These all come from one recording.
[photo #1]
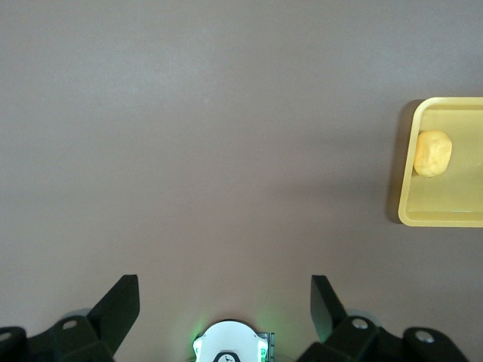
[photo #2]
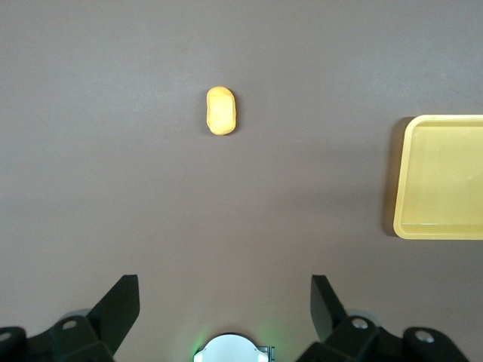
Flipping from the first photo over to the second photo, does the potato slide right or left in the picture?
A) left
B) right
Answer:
A
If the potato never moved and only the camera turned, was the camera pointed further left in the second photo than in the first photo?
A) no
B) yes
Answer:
A
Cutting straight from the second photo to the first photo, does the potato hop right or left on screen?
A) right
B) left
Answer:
A
